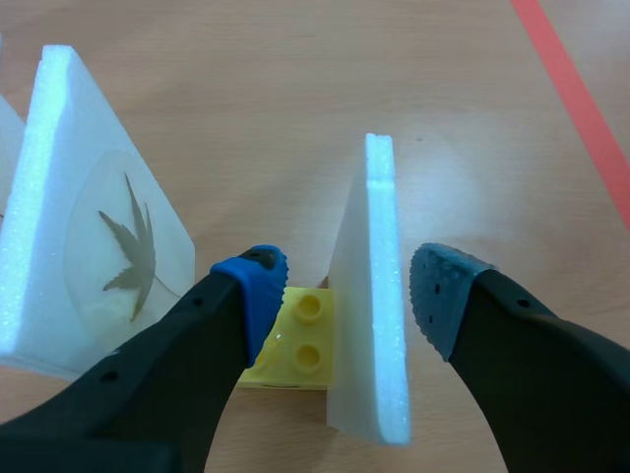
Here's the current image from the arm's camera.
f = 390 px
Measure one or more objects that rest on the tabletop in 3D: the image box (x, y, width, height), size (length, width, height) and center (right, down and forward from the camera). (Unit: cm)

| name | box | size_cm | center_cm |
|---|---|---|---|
| yellow toy block | [237, 287, 97, 102] | [3.2, 2.8, 1.9] | [-0.9, 3.6, 13.3] |

